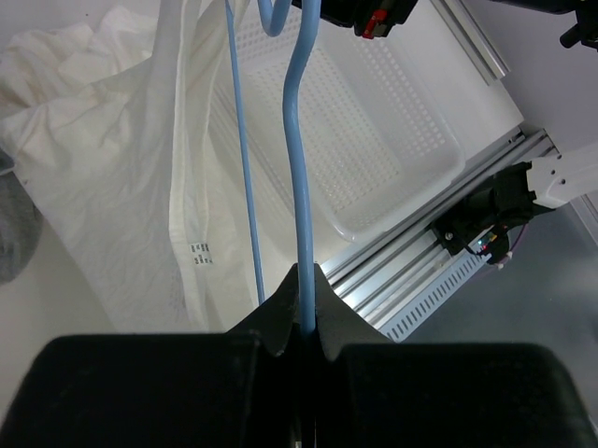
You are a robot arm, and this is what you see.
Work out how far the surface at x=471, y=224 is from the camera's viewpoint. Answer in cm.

62.7cm.

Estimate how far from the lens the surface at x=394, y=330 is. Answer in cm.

About 55.7cm from the camera.

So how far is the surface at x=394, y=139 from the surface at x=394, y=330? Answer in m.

About 0.316m.

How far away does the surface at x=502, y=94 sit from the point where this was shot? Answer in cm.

That's 77.7cm.

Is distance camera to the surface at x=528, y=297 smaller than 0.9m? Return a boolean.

true

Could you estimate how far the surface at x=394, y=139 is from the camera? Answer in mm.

I'd say 625mm.

